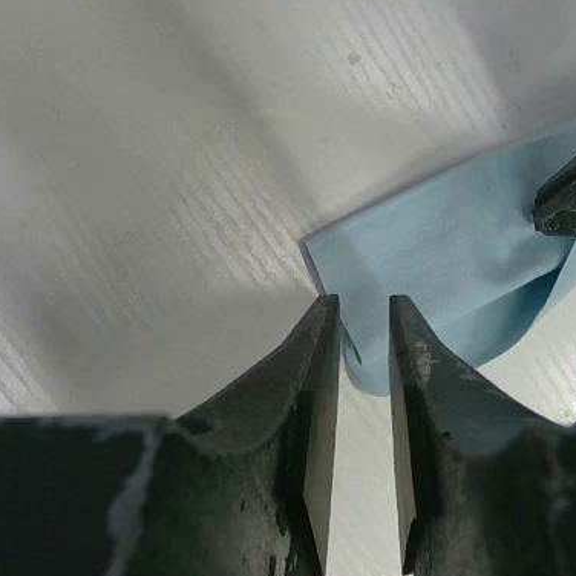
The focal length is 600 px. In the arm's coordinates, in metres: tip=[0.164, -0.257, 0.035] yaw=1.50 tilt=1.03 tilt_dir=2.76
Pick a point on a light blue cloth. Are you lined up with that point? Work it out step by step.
Light blue cloth: pixel (455, 245)
Spot straight below the gripper: (321, 303)
Error right in the image ~ 0.043 m
Error up in the image ~ 0.016 m
Image right, in the arm's axes = (cos(yaw), sin(yaw)) = (cos(1.50), sin(1.50)) = (0.071, 0.997)
Image up, in the arm's axes = (-sin(yaw), cos(yaw)) = (-0.997, 0.071)
Move = error right * image right + error up * image up = 0.043 * (0.071, 0.997) + 0.016 * (-0.997, 0.071) = (-0.013, 0.044) m
Goal = tip + move = (0.164, -0.257) + (-0.013, 0.044) = (0.151, -0.213) m
Distance to move = sqrt((-0.013)**2 + 0.044**2) = 0.046 m
Lined up (within 0.02 m)? 0.046 >= 0.02, so no
